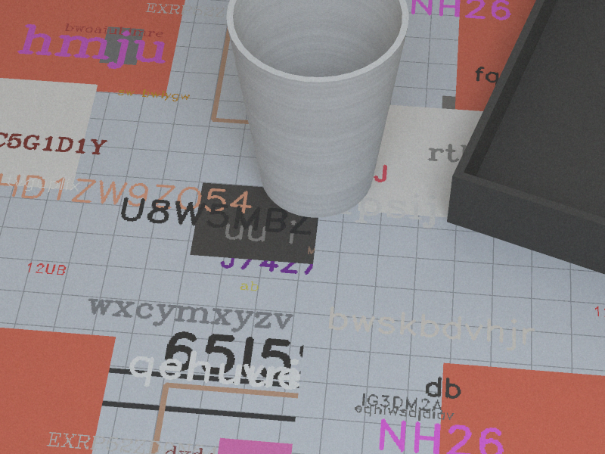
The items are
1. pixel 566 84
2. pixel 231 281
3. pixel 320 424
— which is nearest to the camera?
pixel 320 424

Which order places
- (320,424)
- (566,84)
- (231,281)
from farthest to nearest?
(566,84) → (231,281) → (320,424)

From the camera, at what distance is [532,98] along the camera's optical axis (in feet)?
2.605

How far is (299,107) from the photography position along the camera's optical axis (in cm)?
66.9

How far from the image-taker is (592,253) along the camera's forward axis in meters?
0.719

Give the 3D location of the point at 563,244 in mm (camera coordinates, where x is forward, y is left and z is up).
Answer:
(723, -128, -9)

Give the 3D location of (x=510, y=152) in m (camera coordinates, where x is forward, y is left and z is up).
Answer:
(0.771, -0.109, 0.039)

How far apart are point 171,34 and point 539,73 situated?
0.678ft

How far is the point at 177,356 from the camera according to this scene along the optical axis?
700 millimetres

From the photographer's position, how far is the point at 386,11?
2.292 feet

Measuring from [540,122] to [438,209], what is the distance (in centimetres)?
8.0

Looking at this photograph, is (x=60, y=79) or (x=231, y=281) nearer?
(x=231, y=281)

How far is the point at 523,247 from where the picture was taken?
738 millimetres

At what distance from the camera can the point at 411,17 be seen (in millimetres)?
836

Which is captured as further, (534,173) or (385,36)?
(534,173)

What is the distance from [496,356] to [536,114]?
0.504ft

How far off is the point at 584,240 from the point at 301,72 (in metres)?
0.166

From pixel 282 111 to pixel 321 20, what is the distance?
0.073 metres

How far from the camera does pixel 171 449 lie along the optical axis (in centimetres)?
67.0

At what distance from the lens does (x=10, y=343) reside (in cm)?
70.5

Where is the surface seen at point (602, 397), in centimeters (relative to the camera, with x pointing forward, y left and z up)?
(68.5, -14.0, -7.9)

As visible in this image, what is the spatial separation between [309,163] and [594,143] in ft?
0.544
